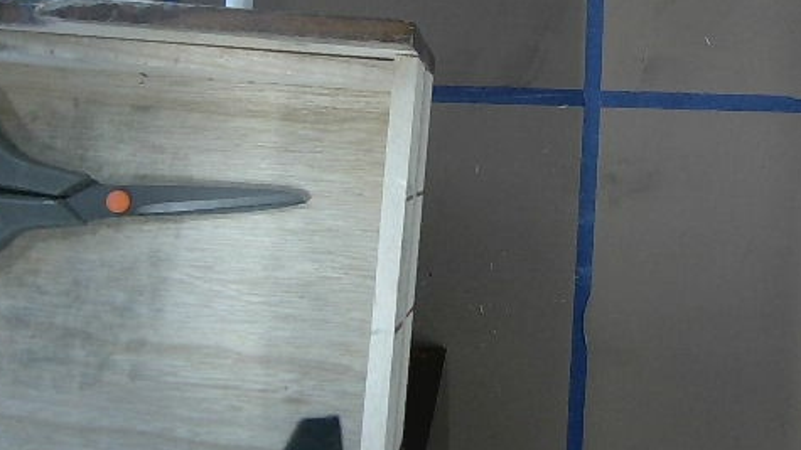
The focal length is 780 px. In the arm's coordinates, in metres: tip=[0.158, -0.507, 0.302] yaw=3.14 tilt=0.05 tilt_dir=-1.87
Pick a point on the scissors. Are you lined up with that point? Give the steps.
Scissors: pixel (21, 192)
Where the gripper would land: (534, 215)
Offset right in the image ≈ -0.227 m
Offset up in the image ≈ 0.034 m
Image right, in the arm's axes = (cos(yaw), sin(yaw)) = (cos(3.14), sin(3.14)) = (-1.000, 0.002)
Image up, in the arm's axes = (-sin(yaw), cos(yaw)) = (-0.002, -1.000)
Move = offset right · image right + offset up · image up = -0.227 · (-1.000, 0.002) + 0.034 · (-0.002, -1.000) = (0.227, -0.034) m
Goal = tip + move = (0.158, -0.507) + (0.227, -0.034) = (0.385, -0.541) m
Length of the move = √(0.227² + (-0.034)²) = 0.230 m
Lined up (within 0.02 m)? 0.230 ≥ 0.02, so no
